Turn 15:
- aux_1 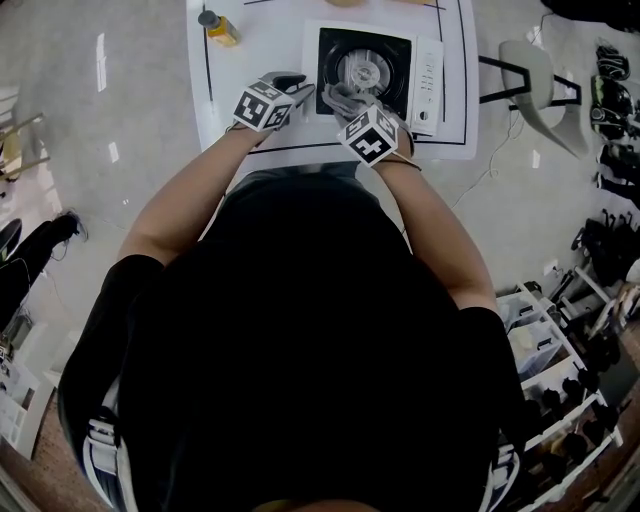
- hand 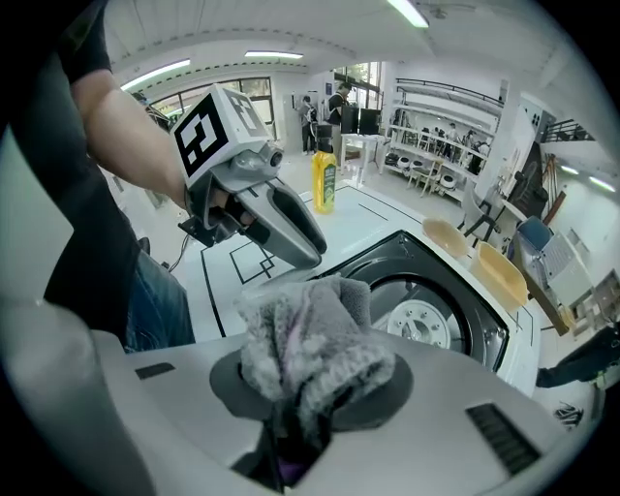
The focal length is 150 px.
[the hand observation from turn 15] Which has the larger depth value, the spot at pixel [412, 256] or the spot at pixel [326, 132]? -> spot at pixel [326, 132]
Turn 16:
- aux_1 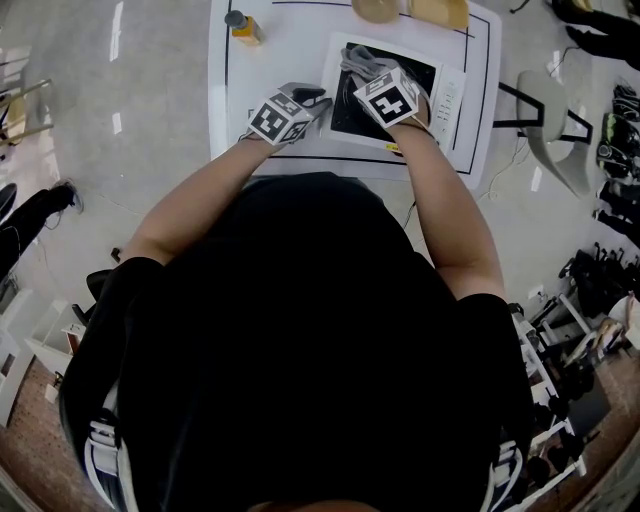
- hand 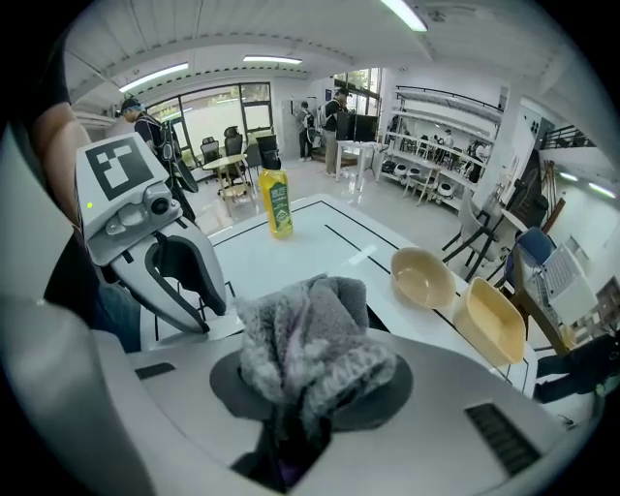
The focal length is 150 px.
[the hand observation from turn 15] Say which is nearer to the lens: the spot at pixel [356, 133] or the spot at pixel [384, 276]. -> spot at pixel [384, 276]
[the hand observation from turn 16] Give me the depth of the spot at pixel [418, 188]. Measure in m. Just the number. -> 2.328
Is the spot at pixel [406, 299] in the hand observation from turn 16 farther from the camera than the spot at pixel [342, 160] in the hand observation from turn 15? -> No.
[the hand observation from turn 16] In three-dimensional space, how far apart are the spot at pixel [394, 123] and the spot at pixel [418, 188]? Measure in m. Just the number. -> 1.596
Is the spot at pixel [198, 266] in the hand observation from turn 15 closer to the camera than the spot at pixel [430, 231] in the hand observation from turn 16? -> Yes.
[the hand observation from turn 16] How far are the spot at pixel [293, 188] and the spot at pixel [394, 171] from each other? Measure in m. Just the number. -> 2.221
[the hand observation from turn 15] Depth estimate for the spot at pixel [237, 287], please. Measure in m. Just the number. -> 0.247
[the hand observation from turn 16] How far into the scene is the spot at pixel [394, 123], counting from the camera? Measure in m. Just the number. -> 2.337
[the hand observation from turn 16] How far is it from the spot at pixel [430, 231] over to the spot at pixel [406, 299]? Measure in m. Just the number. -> 2.168
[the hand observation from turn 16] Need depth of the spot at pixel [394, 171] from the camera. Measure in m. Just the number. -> 2.709
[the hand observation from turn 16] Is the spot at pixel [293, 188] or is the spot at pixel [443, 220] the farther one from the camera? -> spot at pixel [293, 188]
